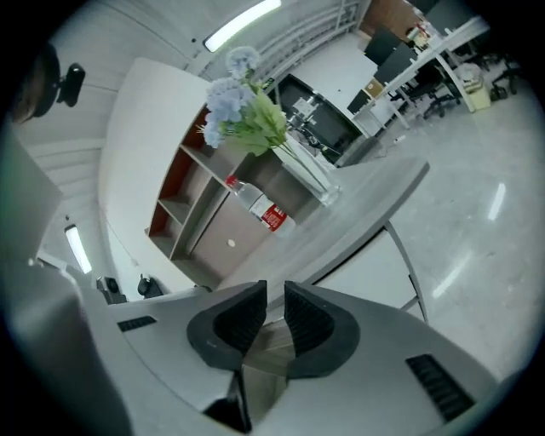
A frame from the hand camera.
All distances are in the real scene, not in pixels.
Question: How long would a straight line from the spot at (372, 210) to the spot at (222, 146) be?
Answer: 61.7 cm

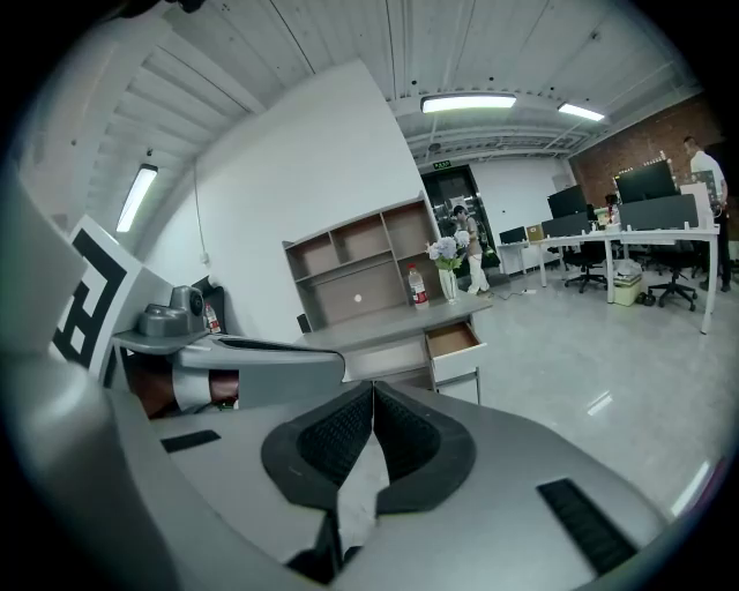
Question: How long would a straight line from the drawer at (454, 338) to the spot at (377, 285) be?
Answer: 55.6 cm

